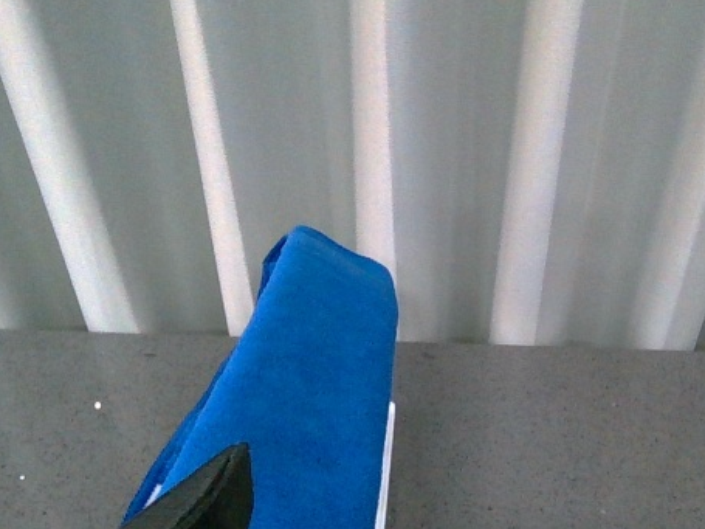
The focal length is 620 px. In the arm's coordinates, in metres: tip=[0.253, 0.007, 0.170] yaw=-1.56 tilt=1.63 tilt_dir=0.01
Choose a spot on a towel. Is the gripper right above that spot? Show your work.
Towel: at (296, 441)
Going straight down, the gripper lands: below the image
Gap right in the image ≈ -0.080 m
Gap up in the image ≈ 0.186 m
Image right, in the arm's axes = (cos(yaw), sin(yaw)) = (cos(-1.56), sin(-1.56)) = (0.011, -1.000)
Image up, in the arm's axes = (-sin(yaw), cos(yaw)) = (1.000, 0.011)
Move = gap right × image right + gap up × image up = -0.080 × (0.011, -1.000) + 0.186 × (1.000, 0.011) = (0.185, 0.082) m
Target = tip + move = (0.253, 0.007) + (0.185, 0.082) = (0.438, 0.089) m
Distance to move = √(0.185² + 0.082²) = 0.202 m
Lined up (within 0.02 m)? 0.202 ≥ 0.02, so no
